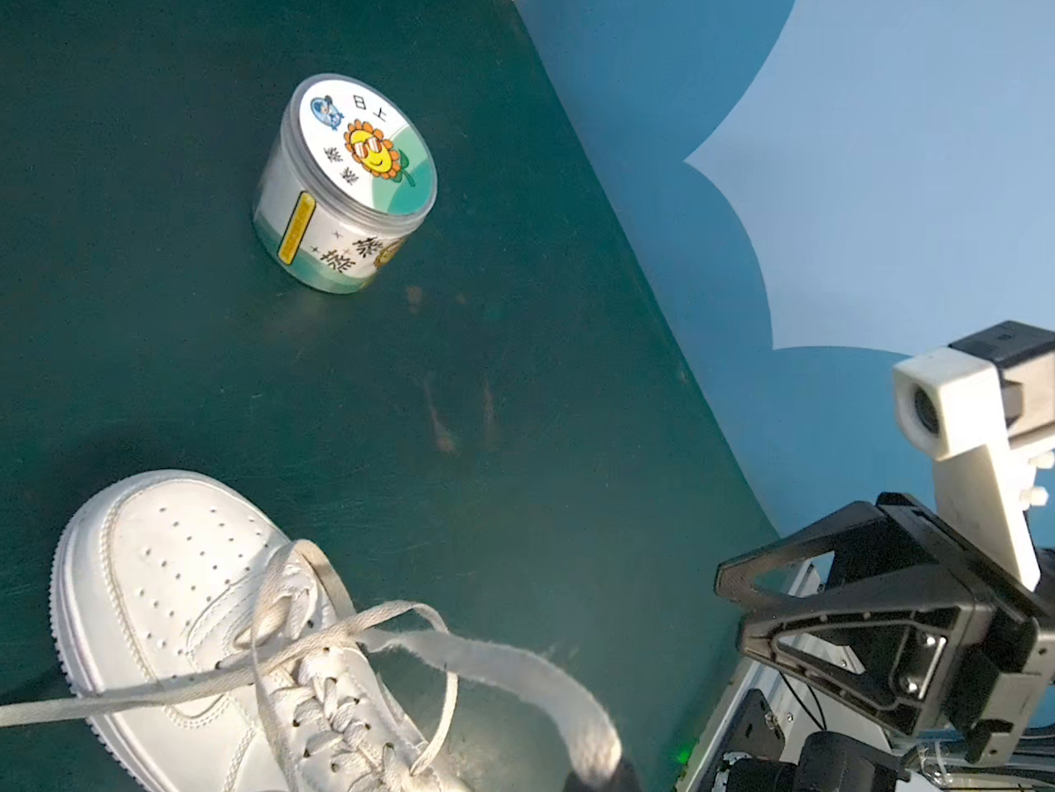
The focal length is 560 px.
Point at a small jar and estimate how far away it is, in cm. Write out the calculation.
Pixel: (345, 195)
Endpoints: (278, 262), (395, 106)
Size in pixels = sqrt((395 - 278)**2 + (262 - 106)**2) = 195 px
Physical size ~ 11.1 cm
Distance from the camera = focal length * physical size / size in pixels = 560 * 11.1 / 195 = 31.9 cm
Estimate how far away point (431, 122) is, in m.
0.458
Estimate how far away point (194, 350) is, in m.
0.305
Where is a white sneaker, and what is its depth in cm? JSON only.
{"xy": [185, 592], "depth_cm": 23.3}
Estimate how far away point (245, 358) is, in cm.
32.2
